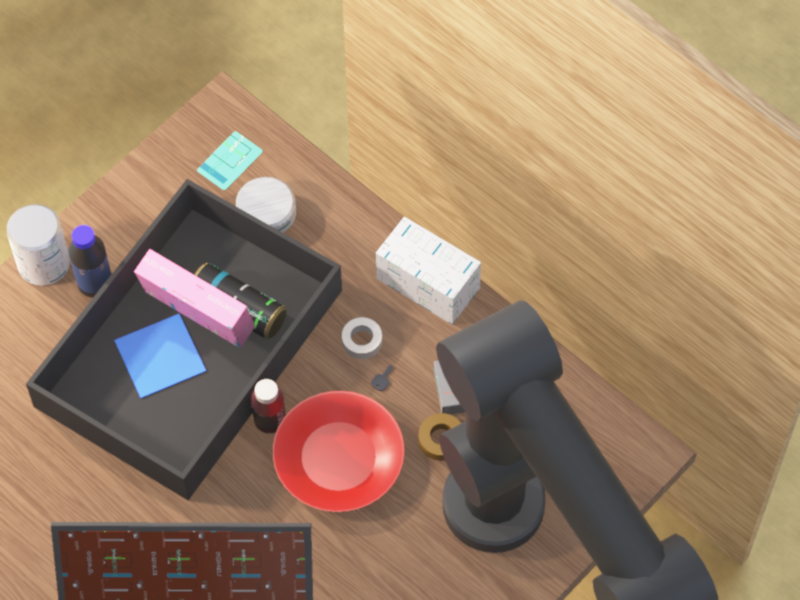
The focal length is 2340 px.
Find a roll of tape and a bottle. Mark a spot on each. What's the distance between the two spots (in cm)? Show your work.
Roll of tape: pixel (364, 349), depth ≈ 324.4 cm
Bottle: pixel (88, 260), depth ≈ 321.4 cm
Gap in the image plane ≈ 39.8 cm
Depth gap = 324.4 - 321.4 = 3.0 cm
Total distance = √(gap in the image plane² + depth gap²) = √(39.8² + 3.0²) = 39.9 cm
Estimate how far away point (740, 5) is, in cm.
463.4
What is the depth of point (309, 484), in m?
3.164
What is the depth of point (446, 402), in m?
3.195
